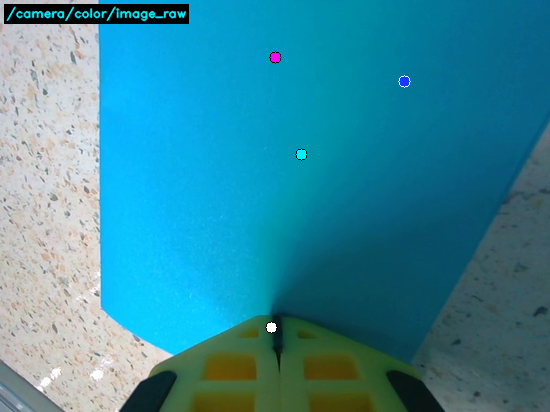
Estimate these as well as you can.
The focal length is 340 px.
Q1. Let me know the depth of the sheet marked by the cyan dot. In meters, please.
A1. 0.073 m

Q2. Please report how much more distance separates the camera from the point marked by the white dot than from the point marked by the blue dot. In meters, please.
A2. 0.022 m

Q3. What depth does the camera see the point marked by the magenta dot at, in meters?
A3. 0.069 m

